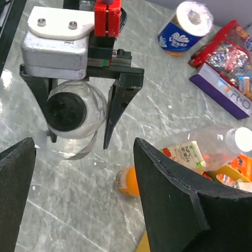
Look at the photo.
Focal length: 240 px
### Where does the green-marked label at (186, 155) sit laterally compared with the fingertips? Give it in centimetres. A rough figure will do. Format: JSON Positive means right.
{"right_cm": 19}

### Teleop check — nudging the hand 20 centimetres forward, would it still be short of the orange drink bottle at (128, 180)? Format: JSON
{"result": false}

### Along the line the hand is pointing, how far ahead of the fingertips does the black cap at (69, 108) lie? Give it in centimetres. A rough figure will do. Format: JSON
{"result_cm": 3}

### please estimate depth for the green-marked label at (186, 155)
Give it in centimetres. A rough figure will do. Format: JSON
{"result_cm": 46}

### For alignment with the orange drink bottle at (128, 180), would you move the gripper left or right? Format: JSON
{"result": "right"}

